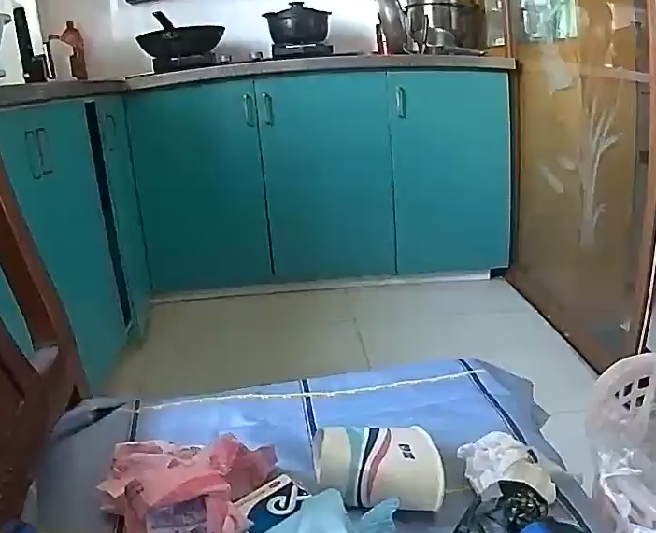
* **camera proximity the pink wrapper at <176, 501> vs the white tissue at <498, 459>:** the pink wrapper
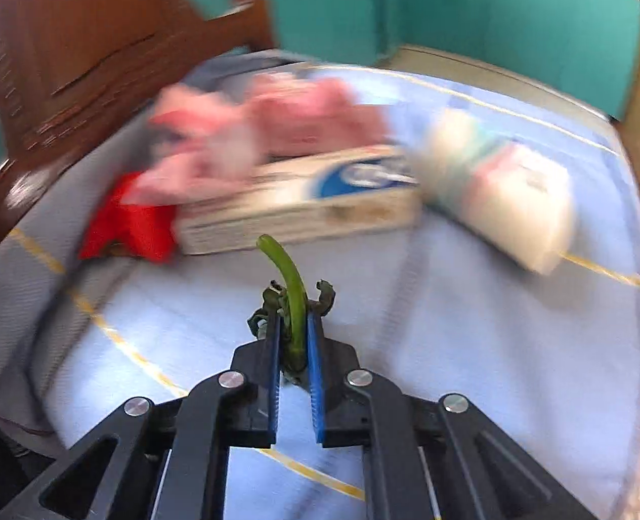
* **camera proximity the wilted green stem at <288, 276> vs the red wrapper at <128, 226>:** the wilted green stem
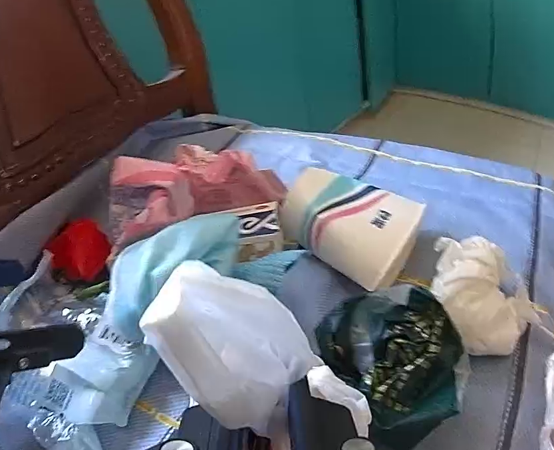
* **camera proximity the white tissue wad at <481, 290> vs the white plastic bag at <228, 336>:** the white plastic bag
